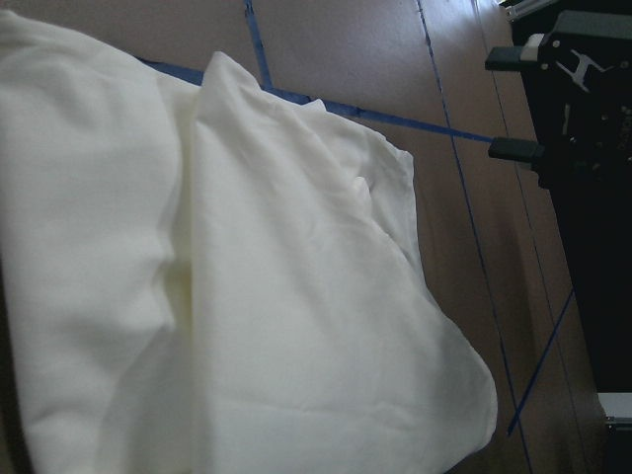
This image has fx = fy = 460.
Is distance camera to the point at (478, 333) smaller than 130 cm? (yes/no) -> yes
Please report the distance between the lens and the point at (121, 276). -> about 19.3 cm
The point at (235, 404) and the point at (561, 366): which one is nearer to the camera? -> the point at (235, 404)
Determine whether the point at (271, 135) is located at a distance greater than 36 cm from the camera. (yes/no) -> no
Tell me how far it is between the point at (478, 333) and the point at (121, 276). -> about 47.8 cm
How far does the point at (160, 185) lie from the point of view of this shot? -> about 21.7 cm
